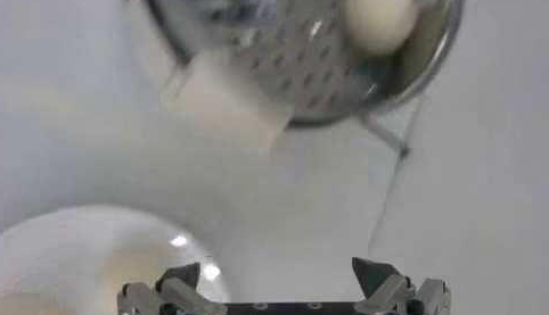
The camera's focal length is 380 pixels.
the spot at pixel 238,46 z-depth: 33 cm.
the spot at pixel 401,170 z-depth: 60 cm.
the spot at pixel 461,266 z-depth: 46 cm.
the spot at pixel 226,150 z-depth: 47 cm.
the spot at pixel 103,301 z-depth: 39 cm.
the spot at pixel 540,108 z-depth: 49 cm.
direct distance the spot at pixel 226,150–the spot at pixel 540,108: 40 cm.
